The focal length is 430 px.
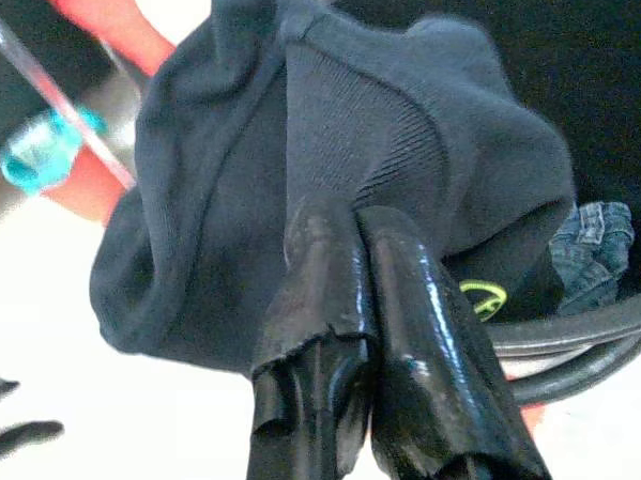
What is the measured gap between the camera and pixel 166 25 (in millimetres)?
735

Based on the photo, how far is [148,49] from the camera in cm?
79.5

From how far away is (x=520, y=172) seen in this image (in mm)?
130

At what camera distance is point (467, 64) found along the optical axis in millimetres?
138

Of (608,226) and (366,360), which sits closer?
(366,360)

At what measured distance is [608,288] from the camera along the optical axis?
29.8 centimetres

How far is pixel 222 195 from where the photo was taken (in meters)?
0.146

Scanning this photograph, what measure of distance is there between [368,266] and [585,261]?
0.307 m

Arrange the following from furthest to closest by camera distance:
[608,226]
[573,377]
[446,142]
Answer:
[608,226] → [573,377] → [446,142]

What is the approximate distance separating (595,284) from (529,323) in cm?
18.4

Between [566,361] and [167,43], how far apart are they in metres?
0.806

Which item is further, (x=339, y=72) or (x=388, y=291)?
(x=339, y=72)

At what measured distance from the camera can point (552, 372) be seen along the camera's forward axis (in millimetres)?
229

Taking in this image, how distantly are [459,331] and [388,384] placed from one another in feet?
0.040

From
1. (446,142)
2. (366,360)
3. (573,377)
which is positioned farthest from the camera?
(573,377)

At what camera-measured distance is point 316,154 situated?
4.53 inches

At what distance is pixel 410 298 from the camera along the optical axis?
0.203 ft

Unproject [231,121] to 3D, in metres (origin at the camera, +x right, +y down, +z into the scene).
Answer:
(-0.032, -0.042, 0.153)

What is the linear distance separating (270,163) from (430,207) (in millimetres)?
62

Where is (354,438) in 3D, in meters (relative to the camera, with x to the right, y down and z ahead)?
(0.005, 0.028, 0.061)

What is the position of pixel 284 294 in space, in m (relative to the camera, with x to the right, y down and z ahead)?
(-0.005, 0.008, 0.064)

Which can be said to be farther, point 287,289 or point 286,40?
point 286,40

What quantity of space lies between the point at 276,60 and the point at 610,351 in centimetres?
20.8
